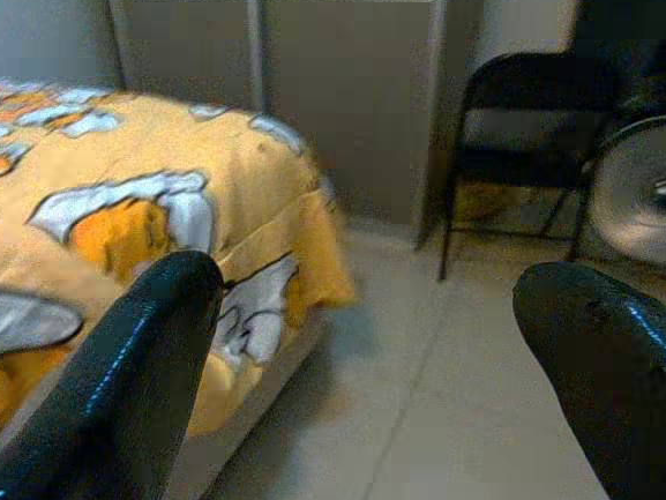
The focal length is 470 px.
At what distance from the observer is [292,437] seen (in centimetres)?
96.2

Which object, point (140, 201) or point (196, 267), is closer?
point (196, 267)

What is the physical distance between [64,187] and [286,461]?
640 millimetres

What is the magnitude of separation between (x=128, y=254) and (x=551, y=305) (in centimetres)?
55.4

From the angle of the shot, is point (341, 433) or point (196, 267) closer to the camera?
point (196, 267)

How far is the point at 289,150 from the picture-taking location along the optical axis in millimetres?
860

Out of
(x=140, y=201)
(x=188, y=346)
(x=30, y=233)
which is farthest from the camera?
(x=140, y=201)

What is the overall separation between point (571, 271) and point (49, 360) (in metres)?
0.509

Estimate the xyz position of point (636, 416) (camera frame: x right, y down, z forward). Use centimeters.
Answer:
(4.5, 2.5, 7.0)

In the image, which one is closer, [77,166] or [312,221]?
[77,166]

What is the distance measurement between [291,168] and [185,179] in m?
0.231

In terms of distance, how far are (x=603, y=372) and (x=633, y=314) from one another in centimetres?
1.1

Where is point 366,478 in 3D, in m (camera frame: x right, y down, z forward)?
(0.062, 0.429, 0.887)

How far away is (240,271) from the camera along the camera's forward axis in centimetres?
72.2

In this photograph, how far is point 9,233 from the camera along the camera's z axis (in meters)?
0.462

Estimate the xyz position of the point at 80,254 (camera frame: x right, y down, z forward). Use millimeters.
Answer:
(-283, 5, 524)

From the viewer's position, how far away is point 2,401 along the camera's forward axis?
0.444 meters

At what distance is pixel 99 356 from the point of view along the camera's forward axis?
64mm

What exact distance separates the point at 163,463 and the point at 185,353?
0.018 m

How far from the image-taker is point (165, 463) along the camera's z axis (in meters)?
0.078

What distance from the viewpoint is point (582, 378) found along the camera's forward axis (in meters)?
0.082

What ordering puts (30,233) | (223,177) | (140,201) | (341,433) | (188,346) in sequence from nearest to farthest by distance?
(188,346)
(30,233)
(140,201)
(223,177)
(341,433)

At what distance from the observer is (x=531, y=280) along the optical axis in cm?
9.6
